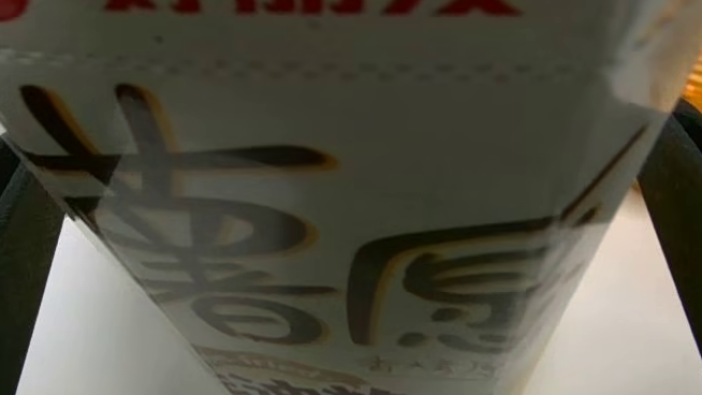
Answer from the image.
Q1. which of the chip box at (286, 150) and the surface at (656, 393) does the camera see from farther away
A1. surface at (656, 393)

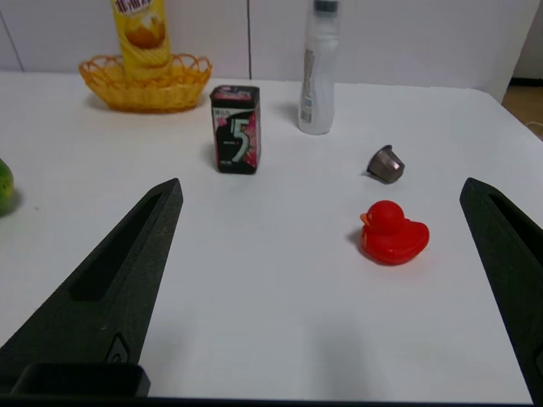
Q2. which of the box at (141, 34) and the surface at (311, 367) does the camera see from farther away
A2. box at (141, 34)

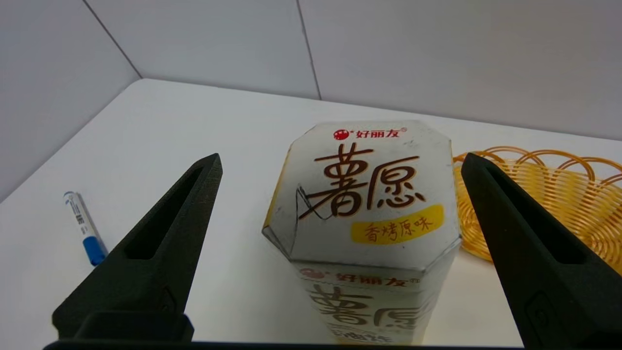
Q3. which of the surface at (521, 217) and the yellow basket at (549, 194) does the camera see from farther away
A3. yellow basket at (549, 194)

